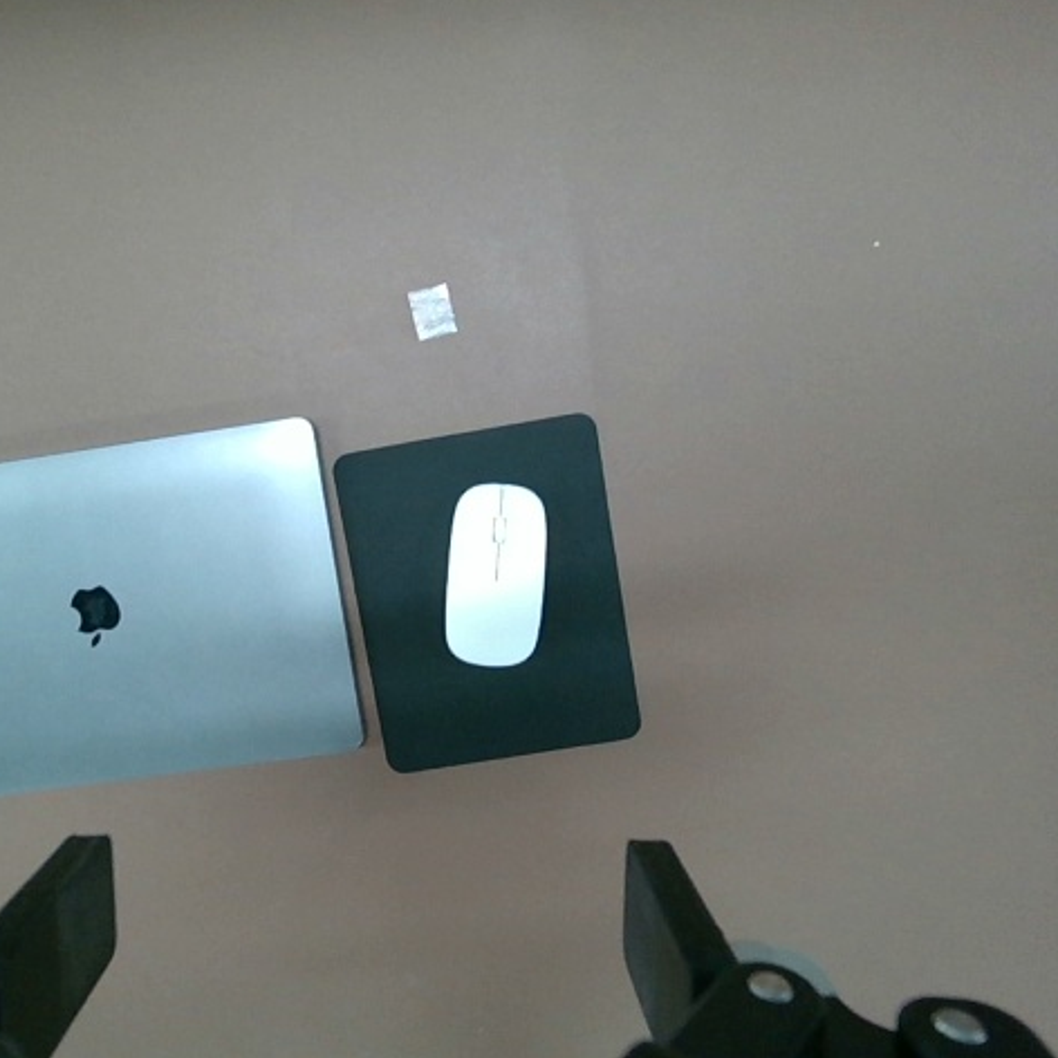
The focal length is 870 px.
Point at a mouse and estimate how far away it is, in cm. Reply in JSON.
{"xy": [492, 572], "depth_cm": 53.7}
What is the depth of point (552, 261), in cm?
51.5
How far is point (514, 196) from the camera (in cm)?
51.1
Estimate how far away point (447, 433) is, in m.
0.53
